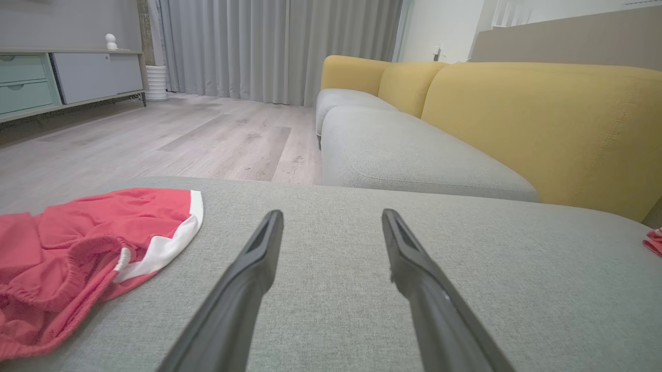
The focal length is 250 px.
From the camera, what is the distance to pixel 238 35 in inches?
122.72

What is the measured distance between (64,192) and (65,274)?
114.8cm

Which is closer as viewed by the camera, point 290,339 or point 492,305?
point 290,339

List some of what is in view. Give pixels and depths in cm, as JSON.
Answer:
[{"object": "low cabinet", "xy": [52, 77], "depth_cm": 145.2}]

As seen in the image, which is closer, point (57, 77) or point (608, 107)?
point (608, 107)

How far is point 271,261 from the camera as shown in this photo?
0.09 metres

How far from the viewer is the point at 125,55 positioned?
6.757 ft

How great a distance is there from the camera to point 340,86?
2.68m

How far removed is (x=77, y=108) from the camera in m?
2.04

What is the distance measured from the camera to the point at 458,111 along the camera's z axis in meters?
1.20

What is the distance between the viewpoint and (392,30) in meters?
3.21

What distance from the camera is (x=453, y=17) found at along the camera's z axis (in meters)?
1.86

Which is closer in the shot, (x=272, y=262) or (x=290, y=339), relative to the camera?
(x=272, y=262)

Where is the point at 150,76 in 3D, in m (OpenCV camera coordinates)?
(-1.861, -1.243, 2.546)

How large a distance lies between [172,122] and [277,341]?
2330 mm

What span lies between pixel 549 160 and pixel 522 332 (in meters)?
0.71

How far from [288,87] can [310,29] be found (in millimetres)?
752

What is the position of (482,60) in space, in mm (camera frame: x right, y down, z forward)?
(927, -837, 1511)
